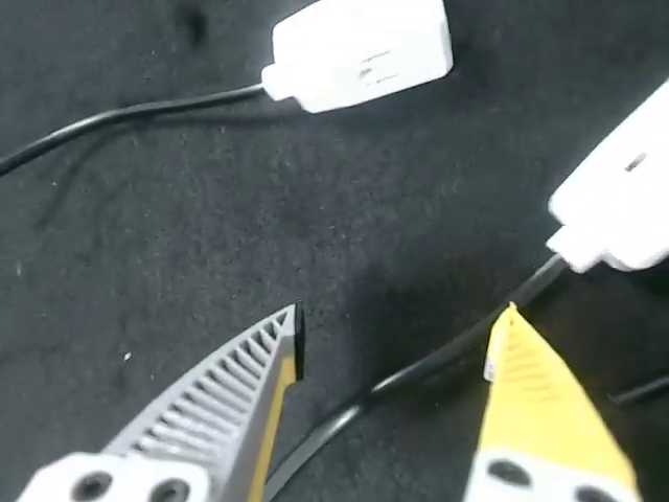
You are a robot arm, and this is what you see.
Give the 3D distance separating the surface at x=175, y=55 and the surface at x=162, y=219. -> About 2.5 inches.
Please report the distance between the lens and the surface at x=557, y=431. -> Roughly 3.2 inches.
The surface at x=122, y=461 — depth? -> Roughly 2.9 inches.
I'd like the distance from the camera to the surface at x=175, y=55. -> Roughly 7.2 inches.
